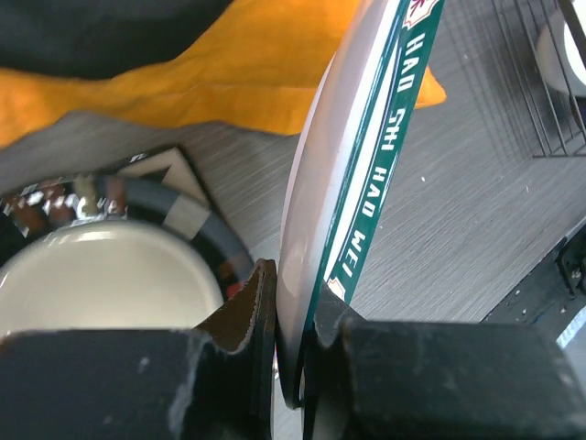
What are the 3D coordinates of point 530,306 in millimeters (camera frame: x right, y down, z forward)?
(314, 112, 472)

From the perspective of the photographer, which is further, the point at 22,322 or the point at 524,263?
the point at 524,263

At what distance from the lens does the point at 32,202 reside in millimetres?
221

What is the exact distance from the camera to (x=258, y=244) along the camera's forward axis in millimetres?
319

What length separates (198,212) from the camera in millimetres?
264

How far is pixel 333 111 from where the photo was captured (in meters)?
0.080

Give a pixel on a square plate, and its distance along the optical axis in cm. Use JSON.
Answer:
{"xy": [160, 168], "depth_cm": 27.0}

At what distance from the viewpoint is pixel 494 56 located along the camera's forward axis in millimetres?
461

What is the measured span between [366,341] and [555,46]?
0.487 meters

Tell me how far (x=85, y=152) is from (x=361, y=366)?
290 mm

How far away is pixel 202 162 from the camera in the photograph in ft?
0.988

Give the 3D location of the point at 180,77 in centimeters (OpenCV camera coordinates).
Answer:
(-7.5, -9.6, 23.8)

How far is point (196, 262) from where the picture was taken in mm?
274

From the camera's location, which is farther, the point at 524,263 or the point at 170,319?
the point at 524,263

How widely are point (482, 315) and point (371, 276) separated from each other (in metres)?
0.175

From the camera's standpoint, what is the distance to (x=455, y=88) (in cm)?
42.9

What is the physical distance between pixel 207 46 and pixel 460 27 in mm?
358

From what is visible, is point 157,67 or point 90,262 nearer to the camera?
point 157,67
